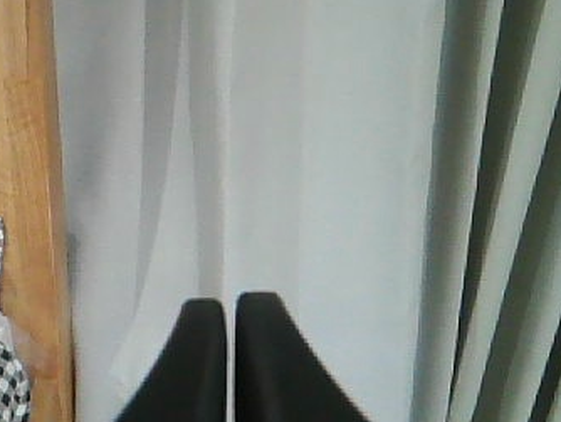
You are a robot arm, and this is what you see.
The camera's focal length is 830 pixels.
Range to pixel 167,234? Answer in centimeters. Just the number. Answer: 93.0
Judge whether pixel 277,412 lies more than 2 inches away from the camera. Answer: Yes.
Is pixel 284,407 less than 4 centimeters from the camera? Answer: No.
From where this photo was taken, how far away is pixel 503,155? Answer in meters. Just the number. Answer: 1.032
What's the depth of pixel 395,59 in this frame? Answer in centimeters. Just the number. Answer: 85.9
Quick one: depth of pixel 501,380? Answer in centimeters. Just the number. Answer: 125.0
